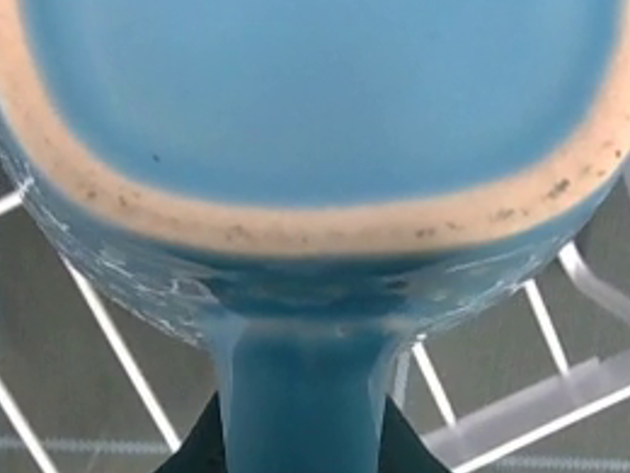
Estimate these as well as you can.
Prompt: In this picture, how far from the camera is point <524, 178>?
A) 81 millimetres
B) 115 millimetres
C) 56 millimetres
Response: A)

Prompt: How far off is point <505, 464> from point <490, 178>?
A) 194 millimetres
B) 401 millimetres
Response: A)

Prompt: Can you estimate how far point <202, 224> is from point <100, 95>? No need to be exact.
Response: 14 millimetres

